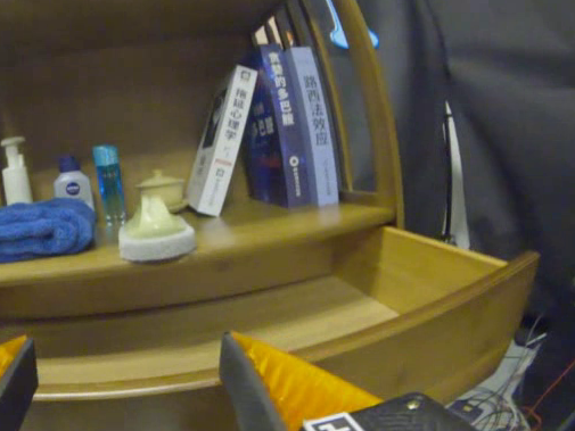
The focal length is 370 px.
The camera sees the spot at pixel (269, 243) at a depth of 0.37 meters.
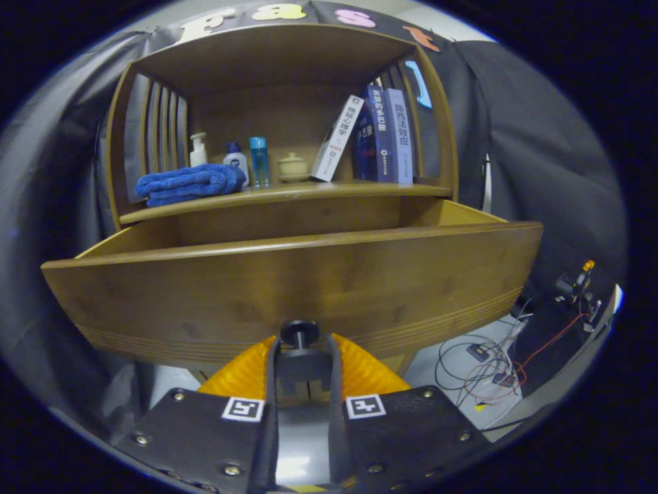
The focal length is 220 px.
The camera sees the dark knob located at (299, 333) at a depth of 0.14 meters.
